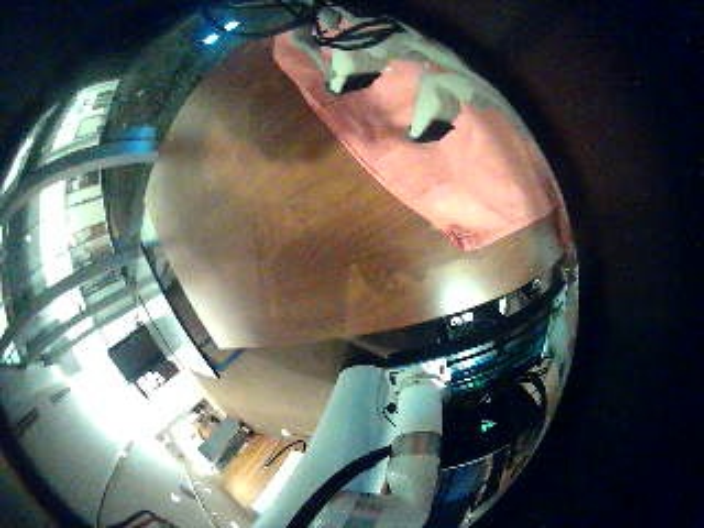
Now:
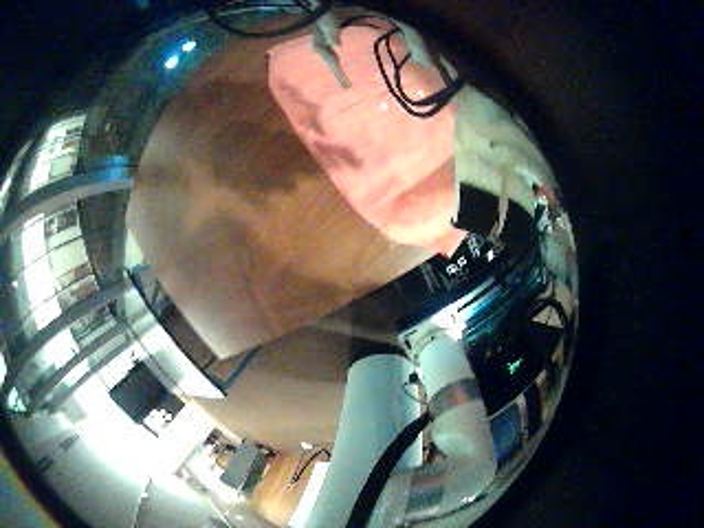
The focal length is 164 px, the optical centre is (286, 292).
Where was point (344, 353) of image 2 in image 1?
[340, 355]
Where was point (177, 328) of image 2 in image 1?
[184, 298]
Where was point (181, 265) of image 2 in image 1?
[193, 256]
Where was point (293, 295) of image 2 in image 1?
[293, 315]
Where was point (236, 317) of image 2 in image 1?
[238, 317]
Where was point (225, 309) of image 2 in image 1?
[229, 307]
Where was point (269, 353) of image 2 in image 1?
hidden
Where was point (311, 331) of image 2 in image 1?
hidden
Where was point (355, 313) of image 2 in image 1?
hidden
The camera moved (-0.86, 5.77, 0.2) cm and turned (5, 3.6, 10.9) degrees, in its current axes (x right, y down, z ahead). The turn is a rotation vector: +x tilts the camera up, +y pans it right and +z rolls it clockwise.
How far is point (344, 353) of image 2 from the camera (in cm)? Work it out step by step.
Same point in image 1: (340, 355)
Lens distortion: small
Without the rotation = (340, 355) rotated by (-5, -3.6, -10.9) degrees = (343, 360)
Disparity in y = 360 - 353 = 7 px, too small to triangulate
Depth by eye ~ 124.4 cm
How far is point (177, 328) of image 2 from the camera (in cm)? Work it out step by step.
Same point in image 1: (184, 298)
Lens distortion: too large to triangulate
Depth by eye ~ 240.0 cm
